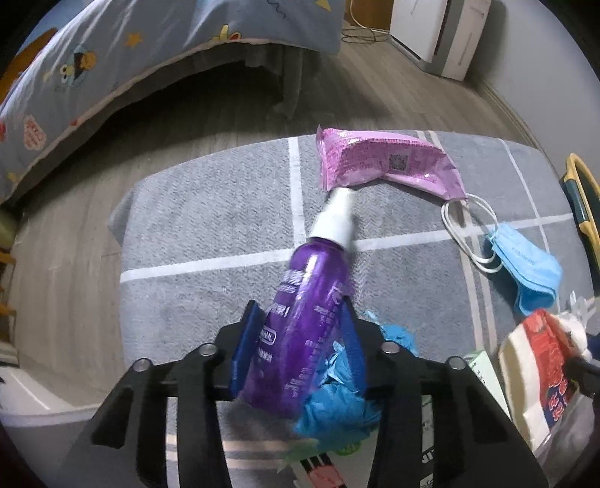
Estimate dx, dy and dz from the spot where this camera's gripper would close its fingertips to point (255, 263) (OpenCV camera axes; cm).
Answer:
(-2.6, -2.6, 0.6)

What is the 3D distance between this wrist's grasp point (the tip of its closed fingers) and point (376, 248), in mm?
59

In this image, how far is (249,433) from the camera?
10.1 centimetres

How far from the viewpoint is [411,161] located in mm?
137

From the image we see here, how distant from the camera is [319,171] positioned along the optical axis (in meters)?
0.156

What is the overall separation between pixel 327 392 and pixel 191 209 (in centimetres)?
14.2

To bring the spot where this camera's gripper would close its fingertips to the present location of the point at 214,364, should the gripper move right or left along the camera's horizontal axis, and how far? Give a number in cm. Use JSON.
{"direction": "left", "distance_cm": 3.0}

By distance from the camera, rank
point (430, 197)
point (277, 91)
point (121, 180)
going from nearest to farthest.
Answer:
point (430, 197) < point (121, 180) < point (277, 91)

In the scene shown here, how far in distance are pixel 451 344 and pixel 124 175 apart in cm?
72.0

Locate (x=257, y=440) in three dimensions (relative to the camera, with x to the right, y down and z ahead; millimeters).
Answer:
(-25, 111, 99)

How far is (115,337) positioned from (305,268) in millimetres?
464

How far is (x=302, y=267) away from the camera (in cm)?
10.9

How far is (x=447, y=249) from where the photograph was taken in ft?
0.443

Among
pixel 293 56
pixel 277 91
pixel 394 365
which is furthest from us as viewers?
pixel 277 91

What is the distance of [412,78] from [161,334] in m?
0.944

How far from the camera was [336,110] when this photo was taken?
0.503 metres

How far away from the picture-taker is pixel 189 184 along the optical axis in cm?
15.8

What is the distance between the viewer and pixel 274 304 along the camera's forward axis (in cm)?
10.8

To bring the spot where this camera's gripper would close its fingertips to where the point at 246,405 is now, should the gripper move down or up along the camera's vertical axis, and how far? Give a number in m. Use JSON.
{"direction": "down", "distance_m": 0.055}

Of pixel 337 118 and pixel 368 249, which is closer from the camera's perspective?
pixel 368 249

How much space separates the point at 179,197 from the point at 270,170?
71 mm

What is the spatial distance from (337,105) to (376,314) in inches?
22.27

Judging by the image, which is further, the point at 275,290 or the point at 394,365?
the point at 275,290

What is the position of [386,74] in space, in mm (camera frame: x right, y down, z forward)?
(299, -599, 588)

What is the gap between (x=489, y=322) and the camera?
0.116m

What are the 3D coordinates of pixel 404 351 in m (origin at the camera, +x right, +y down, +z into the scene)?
(0.039, 0.038, 0.073)

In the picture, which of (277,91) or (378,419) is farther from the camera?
(277,91)
